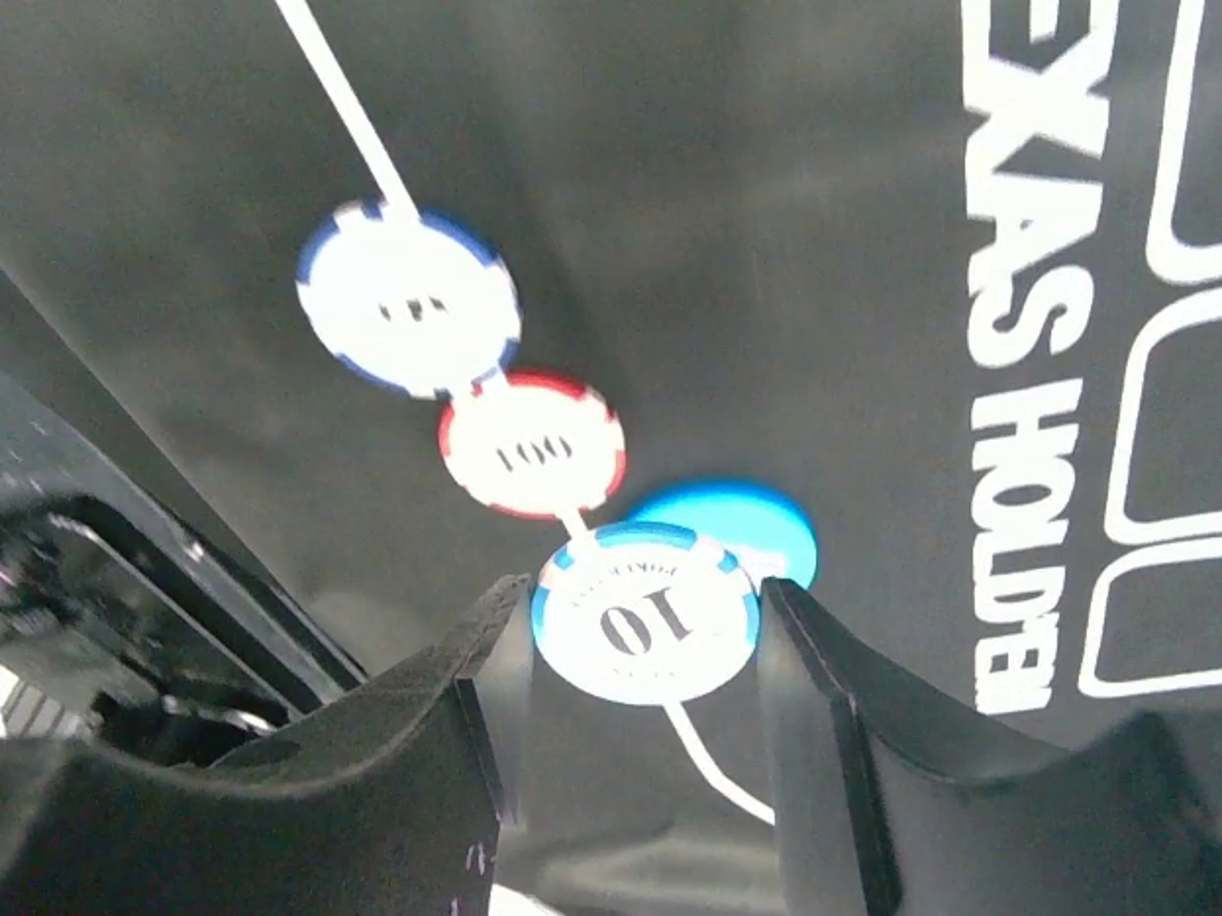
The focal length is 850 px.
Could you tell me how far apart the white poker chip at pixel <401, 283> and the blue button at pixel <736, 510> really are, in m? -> 0.088 m
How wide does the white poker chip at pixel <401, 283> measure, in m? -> 0.041 m
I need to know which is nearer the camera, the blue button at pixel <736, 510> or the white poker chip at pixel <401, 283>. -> the white poker chip
